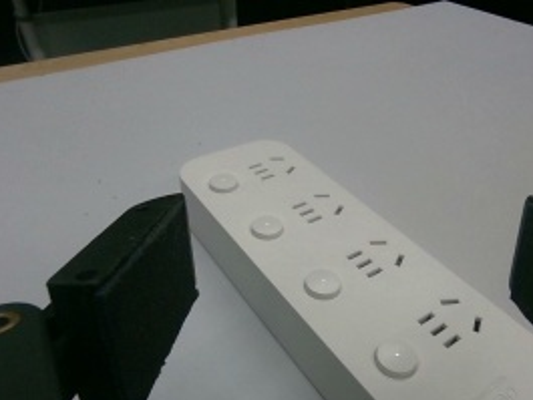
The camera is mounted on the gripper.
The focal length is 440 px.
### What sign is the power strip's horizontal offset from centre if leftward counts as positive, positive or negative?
Negative.

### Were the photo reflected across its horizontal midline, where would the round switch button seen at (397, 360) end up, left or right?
Right.

